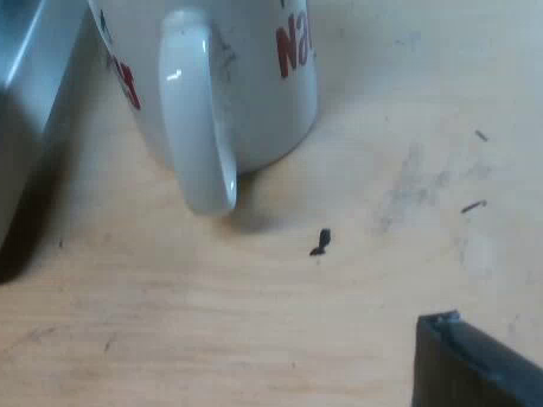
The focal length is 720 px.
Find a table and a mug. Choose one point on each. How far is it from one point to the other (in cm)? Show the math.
Table: pixel (149, 328), depth ~ 26.4 cm
Mug: pixel (234, 53), depth ~ 25.4 cm
Difference in the image plane ~ 10.2 cm
Depth difference = 26.4 - 25.4 = 1.0 cm
Straight-line distance = sqrt(difference in the image plane**2 + depth difference**2) = sqrt(10.2**2 + 1.0**2) = 10.2 cm
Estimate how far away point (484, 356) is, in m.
0.094
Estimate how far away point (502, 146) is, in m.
0.284
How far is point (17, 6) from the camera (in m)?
0.324
